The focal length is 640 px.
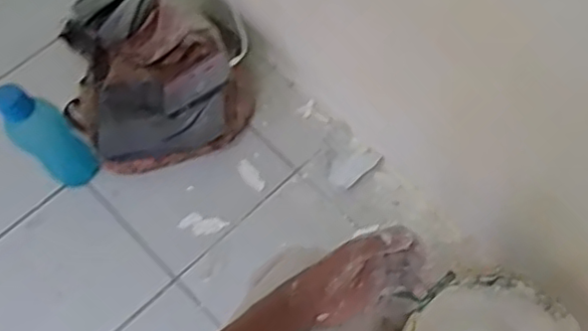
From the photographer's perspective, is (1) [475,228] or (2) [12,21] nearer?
(1) [475,228]

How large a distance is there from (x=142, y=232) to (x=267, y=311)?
30.23 inches

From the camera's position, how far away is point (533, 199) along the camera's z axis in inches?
47.01

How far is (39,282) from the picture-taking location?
1.29 metres

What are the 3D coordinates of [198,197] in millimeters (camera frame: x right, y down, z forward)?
(-184, 65, 1324)

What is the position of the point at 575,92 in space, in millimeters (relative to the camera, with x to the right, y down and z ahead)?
(529, -139, 1144)

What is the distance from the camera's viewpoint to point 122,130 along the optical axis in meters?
1.36

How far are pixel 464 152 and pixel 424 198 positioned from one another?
0.12m

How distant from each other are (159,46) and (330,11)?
1.355ft

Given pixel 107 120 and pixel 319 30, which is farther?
pixel 107 120

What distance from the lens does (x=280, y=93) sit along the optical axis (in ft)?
4.54

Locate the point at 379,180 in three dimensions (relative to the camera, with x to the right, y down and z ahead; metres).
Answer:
(0.175, 0.030, 1.281)

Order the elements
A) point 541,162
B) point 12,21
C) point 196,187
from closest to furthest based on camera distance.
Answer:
point 541,162, point 196,187, point 12,21

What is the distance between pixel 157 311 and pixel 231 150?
34.6 cm

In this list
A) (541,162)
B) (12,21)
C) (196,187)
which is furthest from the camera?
(12,21)

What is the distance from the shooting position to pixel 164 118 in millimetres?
1345

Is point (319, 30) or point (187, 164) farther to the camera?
point (187, 164)

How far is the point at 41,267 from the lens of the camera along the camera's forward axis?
1304 mm

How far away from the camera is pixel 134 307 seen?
124.5cm

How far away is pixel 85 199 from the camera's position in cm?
136.2

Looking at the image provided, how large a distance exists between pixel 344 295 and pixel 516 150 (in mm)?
717

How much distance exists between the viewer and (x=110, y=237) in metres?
1.30

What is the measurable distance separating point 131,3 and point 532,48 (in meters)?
0.83
